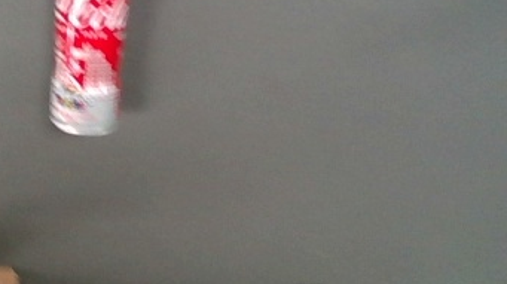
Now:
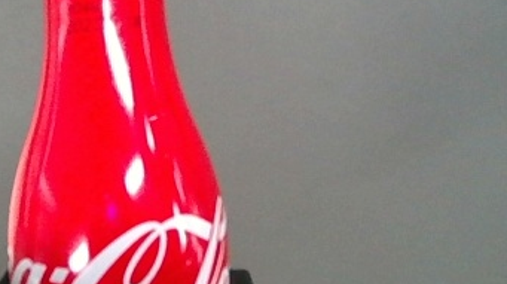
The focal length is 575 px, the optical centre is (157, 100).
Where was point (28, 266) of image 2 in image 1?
moved
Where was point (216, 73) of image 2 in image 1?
out of view
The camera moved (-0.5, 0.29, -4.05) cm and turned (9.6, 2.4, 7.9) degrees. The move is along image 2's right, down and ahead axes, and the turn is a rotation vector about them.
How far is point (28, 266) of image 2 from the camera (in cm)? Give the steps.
Same point in image 1: it moved, so can't triangulate
Depth by eye: about 11.6 cm
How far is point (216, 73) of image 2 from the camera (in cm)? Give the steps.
Same point in image 1: out of view, so can't triangulate
Depth by eye: about 50.4 cm
